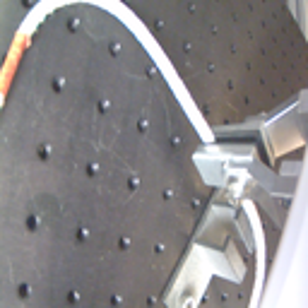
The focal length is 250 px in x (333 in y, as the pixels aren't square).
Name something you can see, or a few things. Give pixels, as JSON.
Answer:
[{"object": "long thin white cable", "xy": [181, 99]}]

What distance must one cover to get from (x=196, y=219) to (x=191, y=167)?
2.7 centimetres

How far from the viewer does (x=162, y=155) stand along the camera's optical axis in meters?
0.146

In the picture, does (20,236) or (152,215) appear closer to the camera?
(20,236)

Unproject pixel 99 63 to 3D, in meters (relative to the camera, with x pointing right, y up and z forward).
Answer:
(-0.026, 0.034, 0.123)

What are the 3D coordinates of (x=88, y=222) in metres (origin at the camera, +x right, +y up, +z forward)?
(-0.031, -0.025, 0.118)

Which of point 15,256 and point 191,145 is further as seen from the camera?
point 191,145

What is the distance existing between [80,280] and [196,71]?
0.121m

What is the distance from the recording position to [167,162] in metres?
0.148

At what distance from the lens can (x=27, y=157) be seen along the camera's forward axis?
102mm

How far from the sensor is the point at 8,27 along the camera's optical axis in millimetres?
96

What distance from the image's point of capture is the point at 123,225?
13.0 centimetres

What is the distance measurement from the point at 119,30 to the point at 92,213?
2.90 inches

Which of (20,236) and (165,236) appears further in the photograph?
(165,236)

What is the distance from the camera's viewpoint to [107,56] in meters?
0.126

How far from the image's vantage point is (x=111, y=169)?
12.7cm

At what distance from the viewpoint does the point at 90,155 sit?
12.0 centimetres

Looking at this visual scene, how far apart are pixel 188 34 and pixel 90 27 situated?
0.071m
